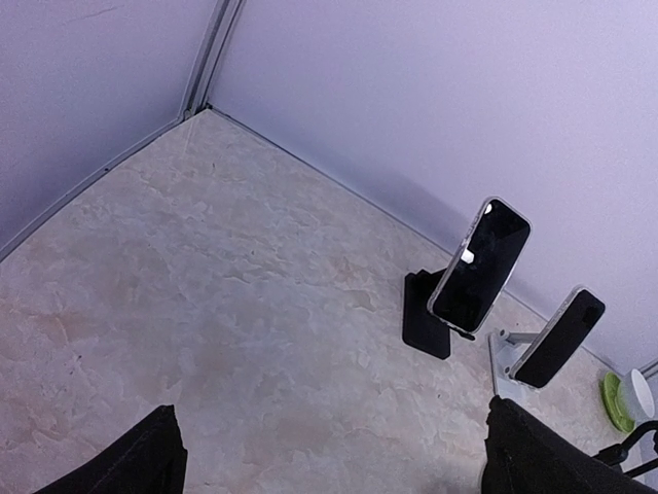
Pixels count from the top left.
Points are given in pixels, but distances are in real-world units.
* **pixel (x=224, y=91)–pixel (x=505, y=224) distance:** 47 cm.
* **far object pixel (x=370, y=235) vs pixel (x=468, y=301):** Pixel (x=370, y=235).
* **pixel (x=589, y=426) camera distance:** 48 cm.
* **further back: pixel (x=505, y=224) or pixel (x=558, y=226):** Pixel (x=558, y=226).
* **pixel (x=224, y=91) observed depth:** 55 cm.
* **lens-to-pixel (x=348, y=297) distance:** 41 cm.
